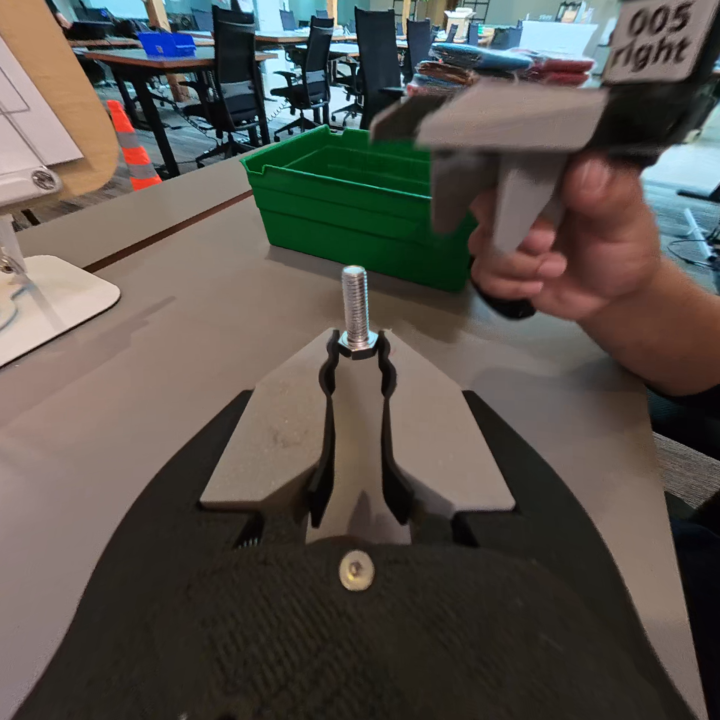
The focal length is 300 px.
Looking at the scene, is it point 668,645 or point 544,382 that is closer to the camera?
point 668,645

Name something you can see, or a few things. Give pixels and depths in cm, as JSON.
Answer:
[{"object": "grey table", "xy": [175, 319], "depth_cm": 30.9}, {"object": "silver bolt", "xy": [354, 308], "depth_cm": 12.1}, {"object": "green bin", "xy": [350, 210], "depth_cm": 32.8}]

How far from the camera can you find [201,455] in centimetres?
7.4

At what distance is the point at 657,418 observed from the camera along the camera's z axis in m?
0.338

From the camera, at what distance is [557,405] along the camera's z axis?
25.7 cm

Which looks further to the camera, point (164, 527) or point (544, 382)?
point (544, 382)

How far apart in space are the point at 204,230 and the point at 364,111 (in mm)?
1951

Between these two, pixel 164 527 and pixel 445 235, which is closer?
pixel 164 527

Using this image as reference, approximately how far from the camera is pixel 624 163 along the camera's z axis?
0.134 m

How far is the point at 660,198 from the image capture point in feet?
9.129

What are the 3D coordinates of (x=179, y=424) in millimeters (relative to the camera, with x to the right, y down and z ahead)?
(-138, 49, 230)

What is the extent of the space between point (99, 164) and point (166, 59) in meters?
2.691

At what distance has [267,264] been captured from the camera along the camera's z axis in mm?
385

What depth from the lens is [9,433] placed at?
21.9 centimetres

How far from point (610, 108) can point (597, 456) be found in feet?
0.729

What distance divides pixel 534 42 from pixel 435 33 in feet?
11.891

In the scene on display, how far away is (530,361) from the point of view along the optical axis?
29.0 centimetres

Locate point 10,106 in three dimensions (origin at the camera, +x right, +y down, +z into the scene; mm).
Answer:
(-240, -174, 207)
